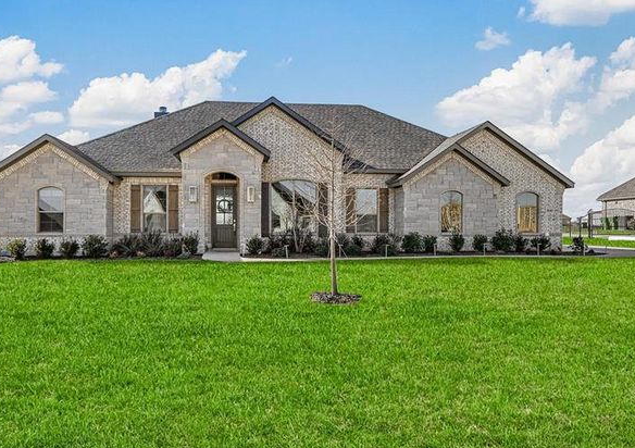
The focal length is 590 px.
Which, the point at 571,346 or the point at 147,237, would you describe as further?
the point at 147,237

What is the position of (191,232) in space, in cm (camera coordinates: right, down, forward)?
(-466, 30, 2137)

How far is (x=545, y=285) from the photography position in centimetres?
1404

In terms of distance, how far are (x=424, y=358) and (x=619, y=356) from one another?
281cm

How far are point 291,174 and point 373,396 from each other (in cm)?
1676

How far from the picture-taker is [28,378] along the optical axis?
7326 mm

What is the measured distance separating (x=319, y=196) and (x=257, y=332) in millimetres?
12491

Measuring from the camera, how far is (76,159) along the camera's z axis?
21.3 meters

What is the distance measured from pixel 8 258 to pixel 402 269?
45.8 feet

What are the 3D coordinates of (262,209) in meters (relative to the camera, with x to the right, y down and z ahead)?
(-2.18, -0.58, 22.88)

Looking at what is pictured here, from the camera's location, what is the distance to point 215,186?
22.8 m

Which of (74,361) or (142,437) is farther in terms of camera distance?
(74,361)

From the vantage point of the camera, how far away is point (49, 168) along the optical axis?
21.4 meters

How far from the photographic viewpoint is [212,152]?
21.4m

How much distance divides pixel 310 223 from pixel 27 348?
599 inches

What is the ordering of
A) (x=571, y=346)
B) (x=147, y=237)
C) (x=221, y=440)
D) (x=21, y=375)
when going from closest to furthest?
1. (x=221, y=440)
2. (x=21, y=375)
3. (x=571, y=346)
4. (x=147, y=237)

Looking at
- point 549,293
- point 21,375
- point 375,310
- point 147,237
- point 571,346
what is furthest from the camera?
point 147,237

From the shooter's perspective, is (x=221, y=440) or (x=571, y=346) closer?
(x=221, y=440)

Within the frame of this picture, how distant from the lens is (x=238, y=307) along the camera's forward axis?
11.1 meters

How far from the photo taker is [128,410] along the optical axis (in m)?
6.31

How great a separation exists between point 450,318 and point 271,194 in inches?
530

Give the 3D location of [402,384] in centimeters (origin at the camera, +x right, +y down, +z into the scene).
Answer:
(104, 198, 734)

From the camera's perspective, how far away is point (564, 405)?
6878mm
